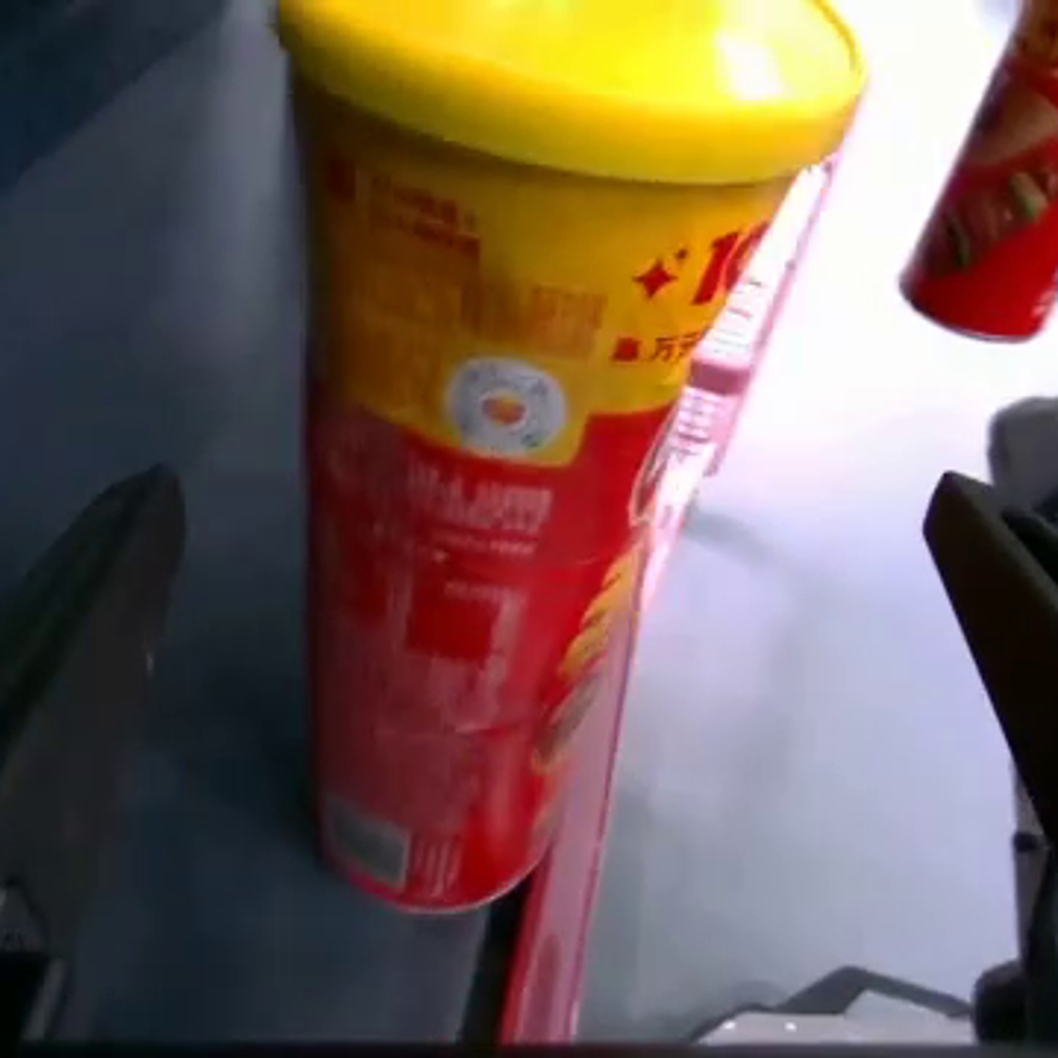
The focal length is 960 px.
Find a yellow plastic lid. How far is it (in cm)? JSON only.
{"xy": [639, 89], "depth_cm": 10.0}
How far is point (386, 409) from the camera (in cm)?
13.3
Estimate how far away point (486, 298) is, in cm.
11.6
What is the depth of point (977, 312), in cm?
43.2
